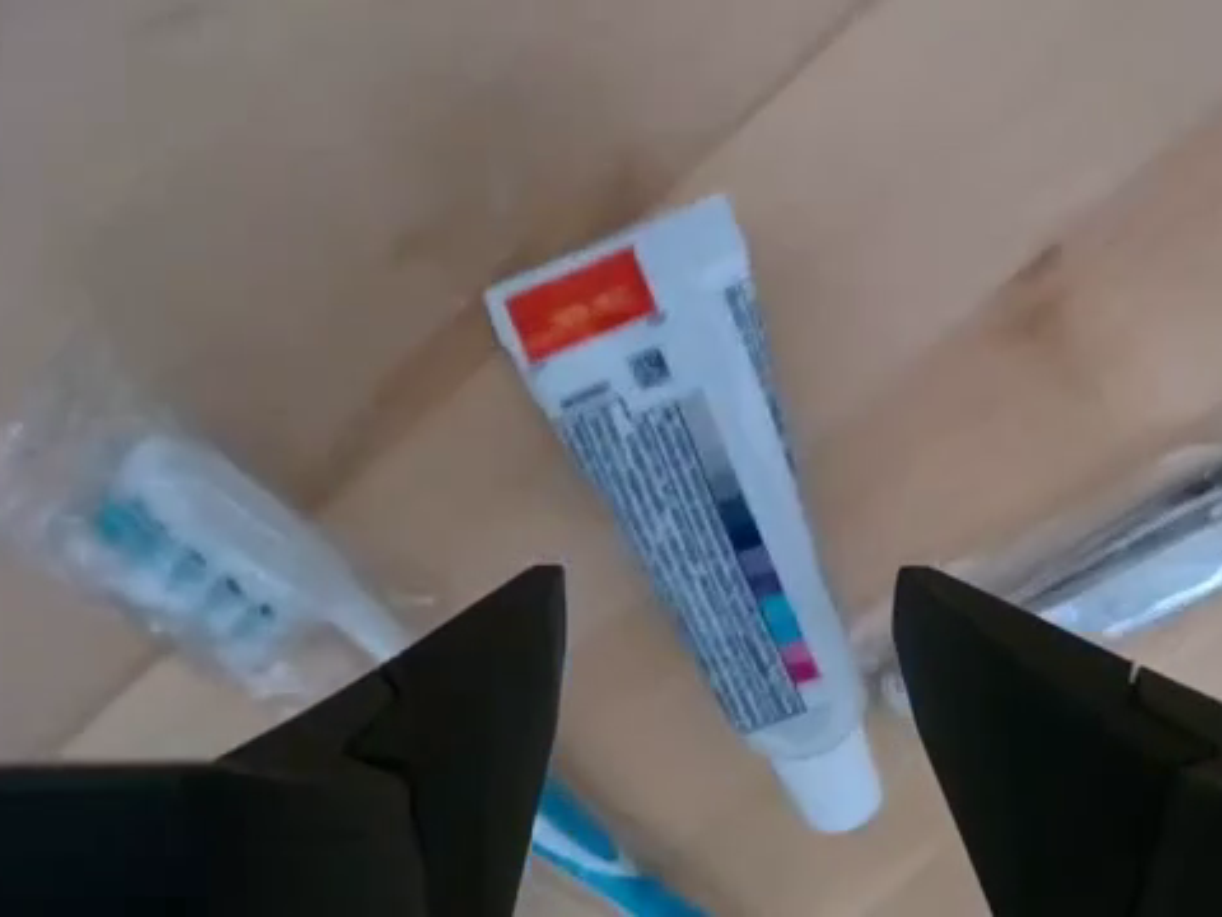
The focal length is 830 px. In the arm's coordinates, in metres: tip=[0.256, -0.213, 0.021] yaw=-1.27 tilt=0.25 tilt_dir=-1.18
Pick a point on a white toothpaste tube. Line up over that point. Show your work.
White toothpaste tube: at (693, 551)
Where the gripper would land: (704, 563)
Error right in the picture ≈ -0.002 m
Error up in the picture ≈ 0.002 m
Picture right, in the arm's axes = (cos(yaw), sin(yaw)) = (cos(-1.27), sin(-1.27)) = (0.296, -0.955)
Picture up, in the arm's axes = (-sin(yaw), cos(yaw)) = (0.955, 0.296)
Move = error right · picture right + error up · picture up = -0.002 · (0.296, -0.955) + 0.002 · (0.955, 0.296) = (0.001, 0.003) m
New position = tip + move = (0.256, -0.213) + (0.001, 0.003) = (0.257, -0.210) m
Length of the move = √(0.001² + 0.003²) = 0.003 m
Already lined up (within 0.02 m)? 0.003 < 0.02, so yes
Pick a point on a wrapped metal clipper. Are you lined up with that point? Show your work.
Wrapped metal clipper: at (1164, 520)
Where the gripper would land: (704, 563)
Error right in the picture ≈ 0.084 m
Error up in the picture ≈ -0.003 m
Picture right, in the arm's axes = (cos(yaw), sin(yaw)) = (cos(-1.27), sin(-1.27)) = (0.296, -0.955)
Picture up, in the arm's axes = (-sin(yaw), cos(yaw)) = (0.955, 0.296)
Move = error right · picture right + error up · picture up = 0.084 · (0.296, -0.955) + (-0.003) · (0.955, 0.296) = (0.022, -0.081) m
New position = tip + move = (0.256, -0.213) + (0.022, -0.081) = (0.278, -0.294) m
Length of the move = √(0.022² + (-0.081)²) = 0.084 m
Lined up (within 0.02 m)? 0.084 ≥ 0.02, so no
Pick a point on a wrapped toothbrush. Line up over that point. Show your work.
Wrapped toothbrush: at (174, 551)
Where the gripper would land: (704, 563)
Error right in the picture ≈ -0.074 m
Error up in the picture ≈ 0.006 m
Picture right, in the arm's axes = (cos(yaw), sin(yaw)) = (cos(-1.27), sin(-1.27)) = (0.296, -0.955)
Picture up, in the arm's axes = (-sin(yaw), cos(yaw)) = (0.955, 0.296)
Move = error right · picture right + error up · picture up = -0.074 · (0.296, -0.955) + 0.006 · (0.955, 0.296) = (-0.016, 0.072) m
New position = tip + move = (0.256, -0.213) + (-0.016, 0.072) = (0.240, -0.141) m
Length of the move = √((-0.016)² + 0.072²) = 0.074 m
Already lined up (within 0.02 m)? 0.074 ≥ 0.02, so no
